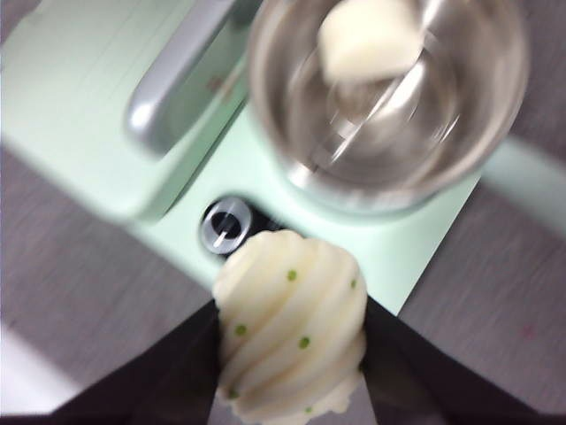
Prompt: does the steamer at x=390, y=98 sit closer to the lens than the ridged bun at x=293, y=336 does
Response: Nope.

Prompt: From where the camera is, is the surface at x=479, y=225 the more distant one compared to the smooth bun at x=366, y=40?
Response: Yep.

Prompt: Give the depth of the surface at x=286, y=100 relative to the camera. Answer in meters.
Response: Around 0.268 m.

